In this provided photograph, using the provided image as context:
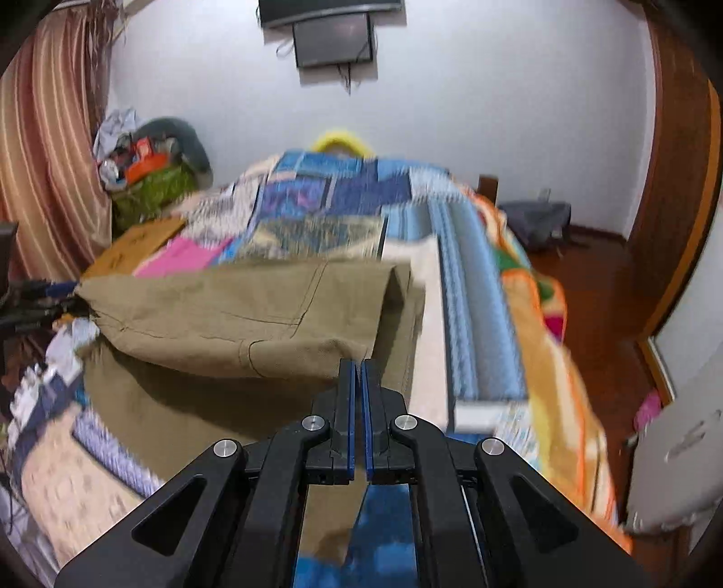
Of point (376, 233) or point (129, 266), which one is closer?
point (376, 233)

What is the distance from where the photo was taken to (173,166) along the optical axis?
1.310 metres

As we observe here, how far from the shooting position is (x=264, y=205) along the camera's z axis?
67.0 cm

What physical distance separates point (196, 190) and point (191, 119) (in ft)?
1.643

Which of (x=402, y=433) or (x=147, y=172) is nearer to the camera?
(x=402, y=433)

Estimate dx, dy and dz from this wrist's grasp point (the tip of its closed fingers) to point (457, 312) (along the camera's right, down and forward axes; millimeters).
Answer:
(126, -22, 198)

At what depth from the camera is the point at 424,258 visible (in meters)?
0.405

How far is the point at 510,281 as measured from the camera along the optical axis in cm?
34.1

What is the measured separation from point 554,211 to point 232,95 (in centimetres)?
192.7

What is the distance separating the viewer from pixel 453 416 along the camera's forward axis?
0.750 feet

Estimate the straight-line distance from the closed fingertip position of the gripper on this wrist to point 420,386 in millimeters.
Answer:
153

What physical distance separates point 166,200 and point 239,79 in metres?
0.818

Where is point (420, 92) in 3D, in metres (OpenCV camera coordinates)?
(0.343, -1.062, 1.111)

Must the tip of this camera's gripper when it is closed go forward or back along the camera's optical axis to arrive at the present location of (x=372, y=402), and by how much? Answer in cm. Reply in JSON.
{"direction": "back", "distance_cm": 3.8}

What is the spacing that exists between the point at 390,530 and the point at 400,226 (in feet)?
1.451

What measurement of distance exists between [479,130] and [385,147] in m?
0.537

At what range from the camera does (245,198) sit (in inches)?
27.25

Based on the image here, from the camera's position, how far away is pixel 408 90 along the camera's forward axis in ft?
3.657

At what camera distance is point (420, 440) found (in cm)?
6.9

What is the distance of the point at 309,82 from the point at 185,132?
0.791m

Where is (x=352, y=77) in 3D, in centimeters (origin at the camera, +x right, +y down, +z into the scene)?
(-0.6, -114.1, 110.0)

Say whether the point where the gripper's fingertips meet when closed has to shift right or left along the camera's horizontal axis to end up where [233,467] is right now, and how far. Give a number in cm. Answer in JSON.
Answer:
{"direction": "left", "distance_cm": 3.2}

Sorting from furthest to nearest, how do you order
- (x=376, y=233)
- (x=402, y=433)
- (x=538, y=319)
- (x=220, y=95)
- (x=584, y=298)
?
(x=220, y=95) > (x=584, y=298) > (x=376, y=233) > (x=538, y=319) > (x=402, y=433)

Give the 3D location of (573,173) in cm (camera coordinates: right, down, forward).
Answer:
(136.1, -78.2, 119.6)

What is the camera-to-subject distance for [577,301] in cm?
103.1

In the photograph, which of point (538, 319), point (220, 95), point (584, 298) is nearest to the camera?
point (538, 319)
